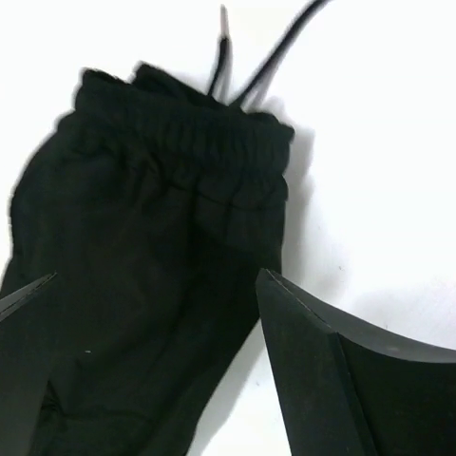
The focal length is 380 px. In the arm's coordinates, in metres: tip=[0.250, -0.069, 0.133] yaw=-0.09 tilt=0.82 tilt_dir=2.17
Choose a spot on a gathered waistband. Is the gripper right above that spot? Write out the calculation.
Gathered waistband: at (200, 143)
Where the gripper would land: (247, 231)
Error right in the image ≈ -0.026 m
Error up in the image ≈ 0.049 m
Image right, in the arm's axes = (cos(yaw), sin(yaw)) = (cos(-0.09), sin(-0.09)) = (0.996, -0.090)
Image up, in the arm's axes = (-sin(yaw), cos(yaw)) = (0.090, 0.996)
Move = error right × image right + error up × image up = -0.026 × (0.996, -0.090) + 0.049 × (0.090, 0.996) = (-0.021, 0.051) m
Goal = tip + move = (0.250, -0.069) + (-0.021, 0.051) = (0.229, -0.018) m
Distance to move = √((-0.021)² + 0.051²) = 0.055 m
Lined up (within 0.02 m)? 0.055 ≥ 0.02, so no
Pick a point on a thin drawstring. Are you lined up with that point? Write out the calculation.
Thin drawstring: at (221, 52)
Where the gripper would land: (247, 231)
Error right in the image ≈ -0.032 m
Error up in the image ≈ 0.102 m
Image right, in the arm's axes = (cos(yaw), sin(yaw)) = (cos(-0.09), sin(-0.09)) = (0.996, -0.090)
Image up, in the arm's axes = (-sin(yaw), cos(yaw)) = (0.090, 0.996)
Move = error right × image right + error up × image up = -0.032 × (0.996, -0.090) + 0.102 × (0.090, 0.996) = (-0.023, 0.104) m
Goal = tip + move = (0.250, -0.069) + (-0.023, 0.104) = (0.227, 0.035) m
Distance to move = √((-0.023)² + 0.104²) = 0.107 m
Lined up (within 0.02 m)? 0.107 ≥ 0.02, so no
